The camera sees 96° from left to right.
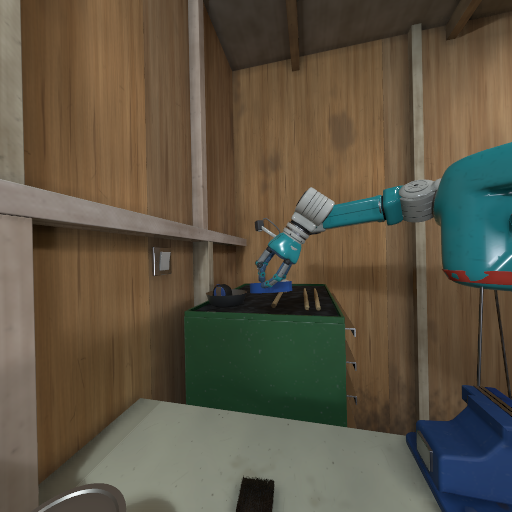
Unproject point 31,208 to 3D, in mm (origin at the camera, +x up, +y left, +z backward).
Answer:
(67, 315, -318)

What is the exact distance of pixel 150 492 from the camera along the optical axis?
1.186 feet

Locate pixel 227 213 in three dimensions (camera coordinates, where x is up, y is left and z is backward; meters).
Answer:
(0.243, 0.163, -1.296)

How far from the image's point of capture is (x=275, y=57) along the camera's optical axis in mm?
1339

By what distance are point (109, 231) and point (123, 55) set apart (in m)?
0.461

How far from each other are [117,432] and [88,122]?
0.664 meters

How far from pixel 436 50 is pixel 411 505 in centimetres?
181.1

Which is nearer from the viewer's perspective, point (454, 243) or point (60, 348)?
point (60, 348)

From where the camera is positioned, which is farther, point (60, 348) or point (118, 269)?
point (118, 269)

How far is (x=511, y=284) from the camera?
446 millimetres

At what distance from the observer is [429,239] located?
1192mm

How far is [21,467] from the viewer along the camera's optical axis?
30.3cm

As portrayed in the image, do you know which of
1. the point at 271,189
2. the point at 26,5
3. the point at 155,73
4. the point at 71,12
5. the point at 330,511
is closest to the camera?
the point at 330,511

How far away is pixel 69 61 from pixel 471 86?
5.520 feet

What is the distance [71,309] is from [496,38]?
2.059 m

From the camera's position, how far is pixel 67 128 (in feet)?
1.433

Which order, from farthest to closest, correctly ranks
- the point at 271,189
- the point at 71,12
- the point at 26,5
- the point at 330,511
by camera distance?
the point at 271,189
the point at 71,12
the point at 26,5
the point at 330,511

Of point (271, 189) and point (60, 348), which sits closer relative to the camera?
point (60, 348)

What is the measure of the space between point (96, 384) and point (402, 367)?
1391mm

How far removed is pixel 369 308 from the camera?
126.0 cm

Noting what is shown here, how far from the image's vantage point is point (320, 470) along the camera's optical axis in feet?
1.287

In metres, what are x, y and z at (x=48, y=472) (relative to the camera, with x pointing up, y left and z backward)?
(-0.376, 0.360, -0.394)

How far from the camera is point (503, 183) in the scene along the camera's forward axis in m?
0.447
